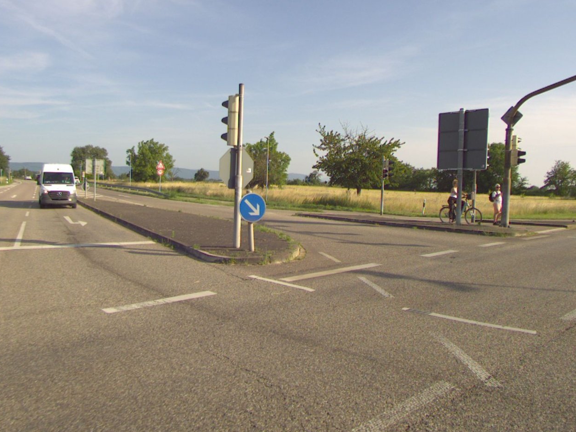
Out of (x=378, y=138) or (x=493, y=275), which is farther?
(x=378, y=138)

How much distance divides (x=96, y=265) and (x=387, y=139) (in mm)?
42924

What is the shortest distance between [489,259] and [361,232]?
18.5 ft

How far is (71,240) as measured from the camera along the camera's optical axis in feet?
39.0

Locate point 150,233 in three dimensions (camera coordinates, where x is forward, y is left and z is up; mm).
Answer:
(13580, 4173, -519)

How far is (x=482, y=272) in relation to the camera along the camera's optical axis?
350 inches

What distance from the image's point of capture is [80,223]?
16.4m

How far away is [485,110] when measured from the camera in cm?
1815

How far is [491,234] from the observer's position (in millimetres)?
16223

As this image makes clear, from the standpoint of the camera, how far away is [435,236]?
15.2 metres

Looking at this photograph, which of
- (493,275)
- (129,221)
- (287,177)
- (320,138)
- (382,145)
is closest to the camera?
(493,275)

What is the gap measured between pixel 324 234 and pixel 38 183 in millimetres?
18817

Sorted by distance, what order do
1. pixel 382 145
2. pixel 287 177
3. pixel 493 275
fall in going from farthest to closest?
pixel 287 177 → pixel 382 145 → pixel 493 275

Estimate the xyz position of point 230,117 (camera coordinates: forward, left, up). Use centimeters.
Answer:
(1018, 132, 214)

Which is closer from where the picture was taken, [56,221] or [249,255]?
[249,255]

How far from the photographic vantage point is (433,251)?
453 inches

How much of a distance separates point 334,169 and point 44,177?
93.4ft

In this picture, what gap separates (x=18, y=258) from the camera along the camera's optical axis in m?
8.74

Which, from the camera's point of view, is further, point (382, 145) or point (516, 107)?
point (382, 145)

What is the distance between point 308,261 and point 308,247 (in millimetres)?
2181

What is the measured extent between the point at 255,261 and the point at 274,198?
30.3 m

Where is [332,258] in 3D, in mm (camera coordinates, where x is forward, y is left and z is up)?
(9874, -919, -857)

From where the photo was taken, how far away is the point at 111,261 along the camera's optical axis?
8.81 meters
